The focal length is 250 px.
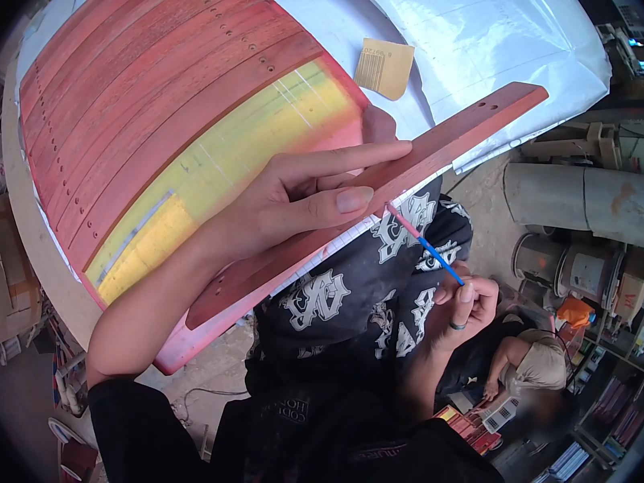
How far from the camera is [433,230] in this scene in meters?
0.506

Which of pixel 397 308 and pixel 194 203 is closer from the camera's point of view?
pixel 194 203

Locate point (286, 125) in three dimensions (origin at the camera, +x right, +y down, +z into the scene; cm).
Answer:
(-3.6, -11.4, 22.4)

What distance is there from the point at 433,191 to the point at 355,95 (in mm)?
182

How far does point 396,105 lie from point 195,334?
34.9cm

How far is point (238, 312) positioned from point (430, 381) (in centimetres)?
28.6

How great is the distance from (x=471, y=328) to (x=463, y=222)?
0.350 metres

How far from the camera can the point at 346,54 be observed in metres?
0.224

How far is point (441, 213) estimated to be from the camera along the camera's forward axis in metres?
0.523

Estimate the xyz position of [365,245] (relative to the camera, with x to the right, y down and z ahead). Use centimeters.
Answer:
(6.0, 0.5, 33.9)

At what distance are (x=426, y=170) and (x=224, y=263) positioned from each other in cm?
16.6

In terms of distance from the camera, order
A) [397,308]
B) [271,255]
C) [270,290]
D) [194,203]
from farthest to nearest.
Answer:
1. [397,308]
2. [270,290]
3. [194,203]
4. [271,255]

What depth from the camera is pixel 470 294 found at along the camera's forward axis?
20.7 centimetres

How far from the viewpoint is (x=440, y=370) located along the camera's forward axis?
29.0 cm

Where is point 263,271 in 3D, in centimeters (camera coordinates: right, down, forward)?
(-4.2, 2.2, 17.5)

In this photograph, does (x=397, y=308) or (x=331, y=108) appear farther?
(x=397, y=308)

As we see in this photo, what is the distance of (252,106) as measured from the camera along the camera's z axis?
21.3 cm

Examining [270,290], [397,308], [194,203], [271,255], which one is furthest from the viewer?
[397,308]

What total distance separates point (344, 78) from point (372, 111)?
0.054 m

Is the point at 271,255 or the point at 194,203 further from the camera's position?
the point at 194,203

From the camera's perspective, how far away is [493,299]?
212 millimetres

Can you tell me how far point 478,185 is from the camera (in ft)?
3.521

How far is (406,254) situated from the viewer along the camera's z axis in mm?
355
